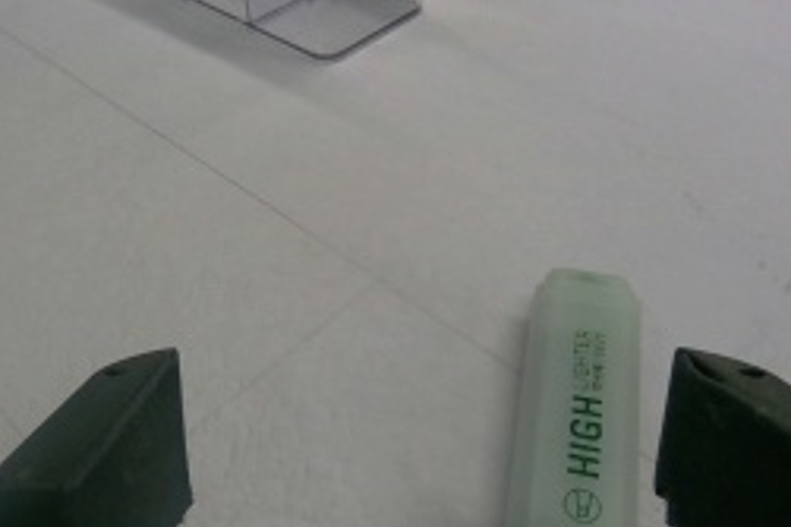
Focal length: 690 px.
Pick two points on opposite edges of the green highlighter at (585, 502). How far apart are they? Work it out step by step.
Actual span ~ 2.5 cm
Edges: (507, 499), (636, 505)
Apparent span = sqrt((636 - 507)**2 + (505 - 499)**2) = 129 px
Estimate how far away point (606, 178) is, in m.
0.212
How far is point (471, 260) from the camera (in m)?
0.192
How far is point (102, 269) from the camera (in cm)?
19.2
